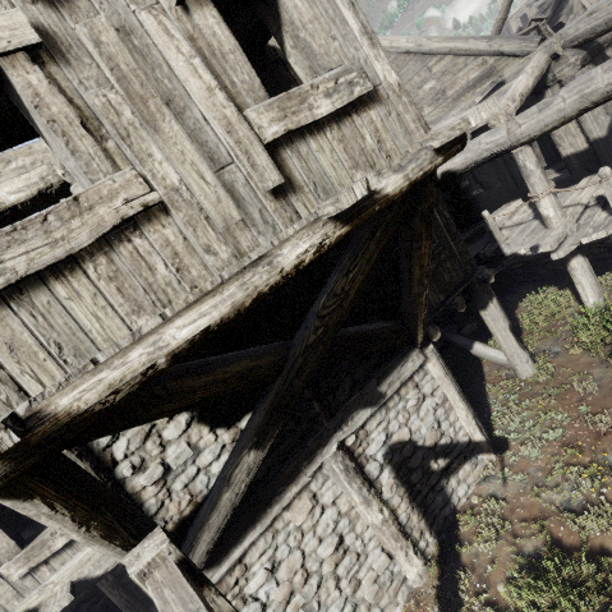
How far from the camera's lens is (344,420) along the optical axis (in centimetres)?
599

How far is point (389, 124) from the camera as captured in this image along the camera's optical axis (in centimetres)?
420

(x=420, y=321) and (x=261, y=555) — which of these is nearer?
(x=261, y=555)

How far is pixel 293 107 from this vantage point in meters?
3.64

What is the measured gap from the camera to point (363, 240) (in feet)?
14.6

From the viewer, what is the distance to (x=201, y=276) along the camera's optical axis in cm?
320

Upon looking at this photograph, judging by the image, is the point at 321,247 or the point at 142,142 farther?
the point at 321,247

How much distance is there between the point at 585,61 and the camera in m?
8.52

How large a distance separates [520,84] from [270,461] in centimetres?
862

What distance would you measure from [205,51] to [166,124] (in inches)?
29.9

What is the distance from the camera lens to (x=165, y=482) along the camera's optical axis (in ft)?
16.2

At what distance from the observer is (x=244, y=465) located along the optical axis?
4.54 m

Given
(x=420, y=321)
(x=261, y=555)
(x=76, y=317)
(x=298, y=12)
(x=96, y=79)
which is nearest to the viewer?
(x=76, y=317)

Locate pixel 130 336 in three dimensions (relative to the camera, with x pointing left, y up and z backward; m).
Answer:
(1.18, -0.21, -2.86)

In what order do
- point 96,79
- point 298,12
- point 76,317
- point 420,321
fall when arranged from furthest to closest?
point 420,321, point 298,12, point 96,79, point 76,317

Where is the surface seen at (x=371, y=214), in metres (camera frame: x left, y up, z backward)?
(-0.63, 0.87, -3.88)

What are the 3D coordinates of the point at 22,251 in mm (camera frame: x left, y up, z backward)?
(1752, 334, -2682)

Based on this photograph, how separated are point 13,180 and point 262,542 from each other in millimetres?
6572

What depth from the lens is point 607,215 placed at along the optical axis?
753cm

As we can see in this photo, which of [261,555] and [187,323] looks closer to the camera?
[187,323]

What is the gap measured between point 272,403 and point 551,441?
5.49 meters

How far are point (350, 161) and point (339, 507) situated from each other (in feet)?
15.6

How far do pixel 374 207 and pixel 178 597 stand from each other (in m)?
3.32
